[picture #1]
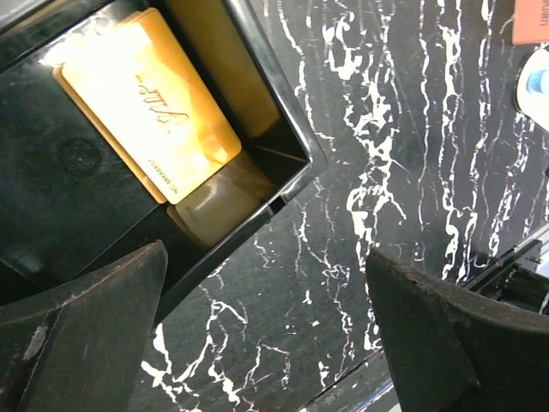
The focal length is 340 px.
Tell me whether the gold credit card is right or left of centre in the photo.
left

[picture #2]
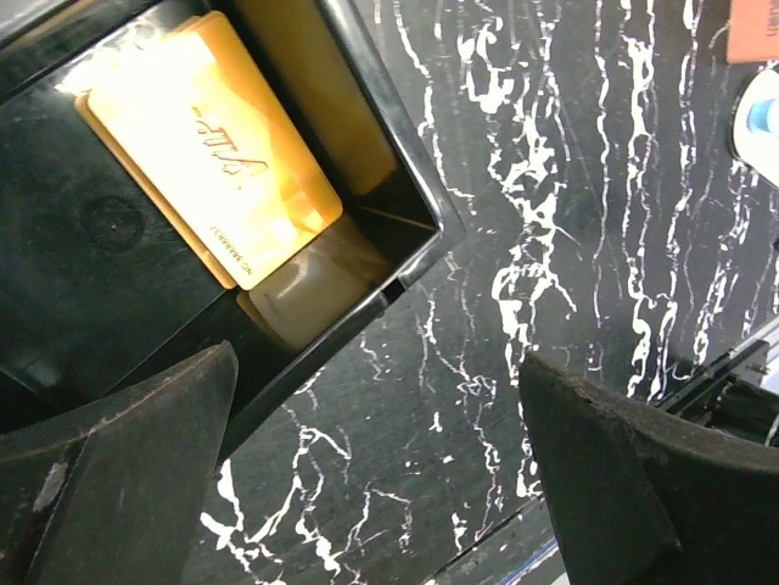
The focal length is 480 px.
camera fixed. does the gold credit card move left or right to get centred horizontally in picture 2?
right

